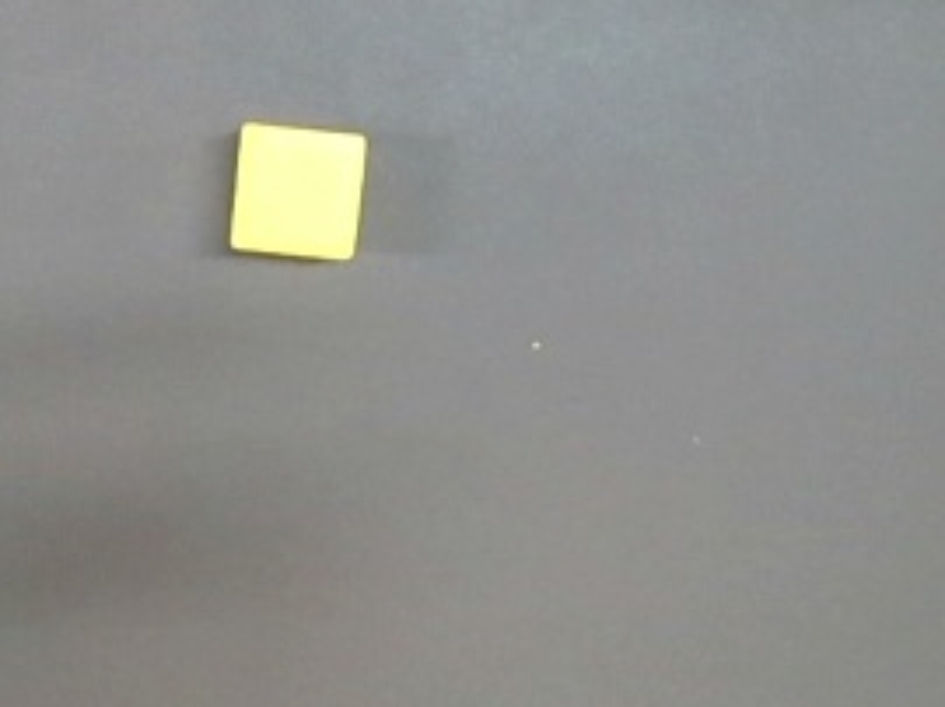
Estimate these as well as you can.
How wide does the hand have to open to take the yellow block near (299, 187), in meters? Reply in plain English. A gripper closing on the yellow block near (299, 187) needs an opening of about 0.048 m.
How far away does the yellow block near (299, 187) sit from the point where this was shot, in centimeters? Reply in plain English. Measured from the camera, the yellow block near (299, 187) is 53.4 cm away.
